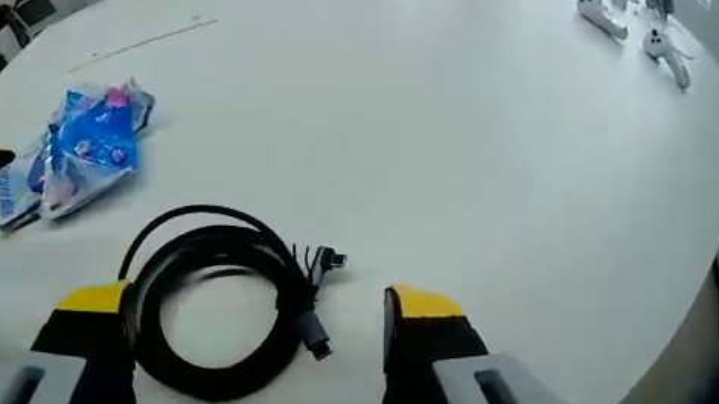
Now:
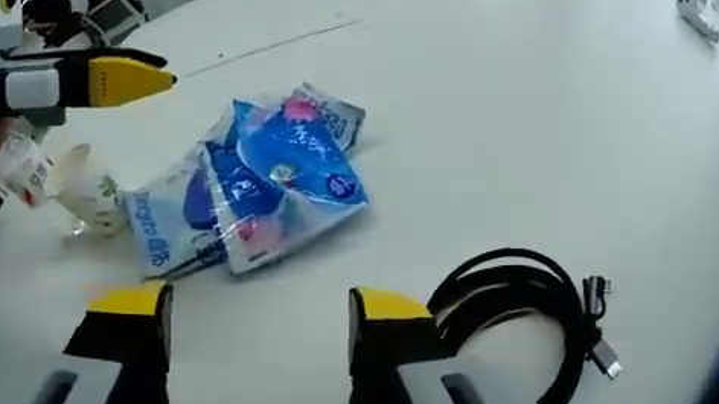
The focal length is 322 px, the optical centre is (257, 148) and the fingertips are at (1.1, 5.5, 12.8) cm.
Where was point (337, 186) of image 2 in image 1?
[116, 156]
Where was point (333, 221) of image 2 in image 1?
[108, 181]
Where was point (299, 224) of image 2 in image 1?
[83, 184]
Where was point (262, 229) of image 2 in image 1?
[60, 186]
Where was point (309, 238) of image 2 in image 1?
[93, 194]
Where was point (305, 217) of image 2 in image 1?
[86, 178]
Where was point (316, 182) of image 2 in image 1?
[102, 152]
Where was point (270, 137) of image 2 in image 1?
[90, 120]
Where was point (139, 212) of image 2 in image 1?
[0, 180]
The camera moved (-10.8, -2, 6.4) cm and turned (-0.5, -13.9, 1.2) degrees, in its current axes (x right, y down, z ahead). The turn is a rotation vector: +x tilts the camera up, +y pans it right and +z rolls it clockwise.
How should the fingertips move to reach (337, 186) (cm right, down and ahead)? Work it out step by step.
In image 1: (116, 156)
Lens distortion: too large to triangulate
Depth by eye ≈ 20.9 cm
Right of the camera = (x - centre x) * depth / focal length = (337 - 257) * 20.9 / 322 = 5.2 cm
Down from the camera = (y - centre y) * depth / focal length = (186 - 148) * 20.9 / 322 = 2.5 cm
Offset = (right, down, depth) - fingertips = (5.2, 2.5, 20.9) - (1.1, 5.5, 12.8) = (4.1, -3.0, 8.1) cm
Between the fingers? no
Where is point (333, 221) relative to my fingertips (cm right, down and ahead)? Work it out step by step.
In image 1: (108, 181)
Lens distortion: too large to triangulate
Depth by eye ≈ 19.7 cm
Right of the camera ≈ 4.8 cm
Down from the camera ≈ 4.6 cm
Offset = (right, down, depth) - fingertips = (4.8, 4.6, 19.7) - (1.1, 5.5, 12.8) = (3.7, -0.9, 6.9) cm
Between the fingers? no
